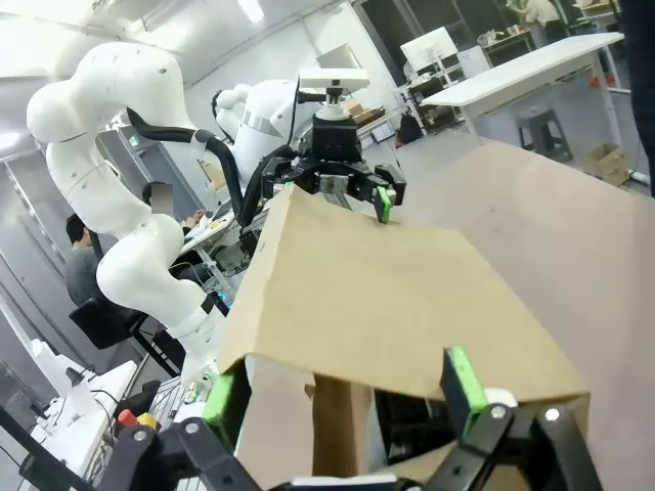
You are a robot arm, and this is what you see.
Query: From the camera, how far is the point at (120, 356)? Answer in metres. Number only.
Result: 3.03
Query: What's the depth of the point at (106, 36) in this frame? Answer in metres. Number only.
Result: 2.15
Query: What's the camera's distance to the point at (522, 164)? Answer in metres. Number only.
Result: 0.61
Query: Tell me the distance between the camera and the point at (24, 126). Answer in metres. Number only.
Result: 2.37
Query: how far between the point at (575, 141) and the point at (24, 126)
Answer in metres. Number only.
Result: 4.54
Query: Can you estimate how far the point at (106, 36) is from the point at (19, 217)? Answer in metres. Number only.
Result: 1.68
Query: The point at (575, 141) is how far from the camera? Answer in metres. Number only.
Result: 2.11
